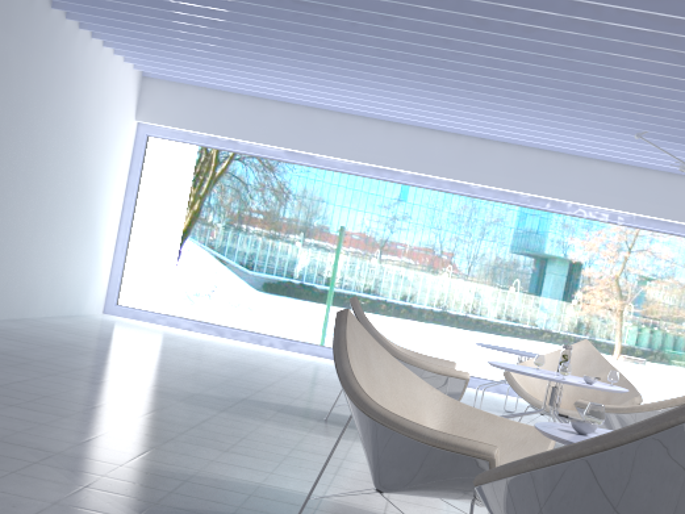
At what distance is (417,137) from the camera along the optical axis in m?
11.7

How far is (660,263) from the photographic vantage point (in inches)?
521

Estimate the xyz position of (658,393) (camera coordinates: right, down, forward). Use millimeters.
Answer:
(3564, 1549, 13181)

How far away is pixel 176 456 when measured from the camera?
15.6 ft

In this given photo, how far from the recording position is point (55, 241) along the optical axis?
10.2 m

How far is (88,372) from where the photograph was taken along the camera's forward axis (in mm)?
6938

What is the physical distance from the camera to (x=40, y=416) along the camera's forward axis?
5.08 meters

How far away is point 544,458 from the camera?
2.33m

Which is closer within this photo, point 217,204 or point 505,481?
point 505,481

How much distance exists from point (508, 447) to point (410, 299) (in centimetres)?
939

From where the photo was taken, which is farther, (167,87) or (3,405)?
(167,87)

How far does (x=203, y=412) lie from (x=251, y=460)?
1.26 metres

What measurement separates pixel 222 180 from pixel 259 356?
3.70 m

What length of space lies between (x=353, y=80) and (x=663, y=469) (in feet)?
26.4

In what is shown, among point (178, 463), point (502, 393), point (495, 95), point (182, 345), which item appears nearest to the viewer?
point (178, 463)

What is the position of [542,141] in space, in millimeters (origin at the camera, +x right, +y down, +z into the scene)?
(1893, -1087, 11235)

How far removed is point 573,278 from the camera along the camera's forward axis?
43.6ft

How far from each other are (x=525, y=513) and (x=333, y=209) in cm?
1119

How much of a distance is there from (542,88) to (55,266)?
14.7ft

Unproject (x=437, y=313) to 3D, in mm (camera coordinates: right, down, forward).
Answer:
(1086, 654, 13409)

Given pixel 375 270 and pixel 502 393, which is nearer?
pixel 502 393

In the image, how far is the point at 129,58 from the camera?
1122cm

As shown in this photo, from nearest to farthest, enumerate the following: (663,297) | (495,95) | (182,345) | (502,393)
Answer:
1. (495,95)
2. (182,345)
3. (502,393)
4. (663,297)
